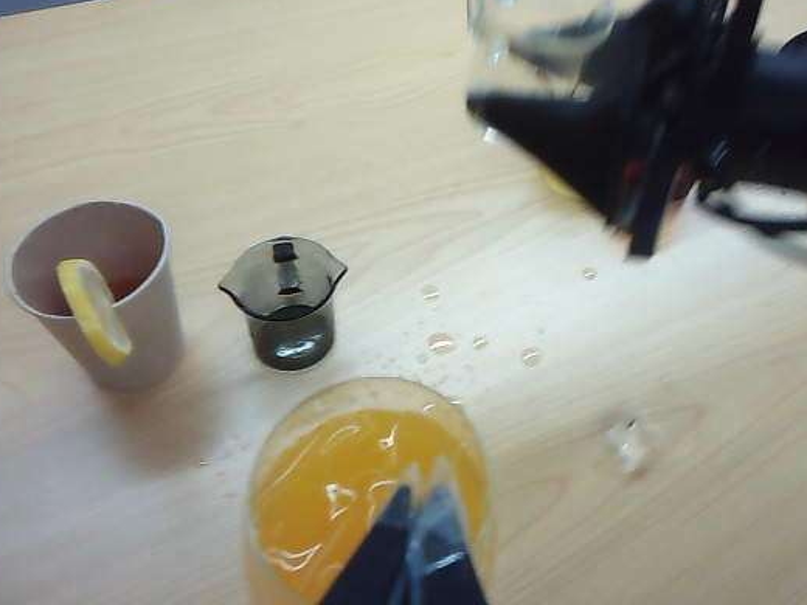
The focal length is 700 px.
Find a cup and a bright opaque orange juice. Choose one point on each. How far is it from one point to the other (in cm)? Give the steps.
Cup: pixel (120, 236), depth ≈ 39.2 cm
Bright opaque orange juice: pixel (323, 489), depth ≈ 21.2 cm
Gap in the image plane ≈ 17.1 cm
Depth gap = 39.2 − 21.2 = 18.0 cm
Straight-line distance = √(gap in the image plane² + depth gap²) = √(17.1² + 18.0²) = 24.8 cm
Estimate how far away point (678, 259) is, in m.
0.521
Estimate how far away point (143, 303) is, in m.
0.351
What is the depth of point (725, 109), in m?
0.266
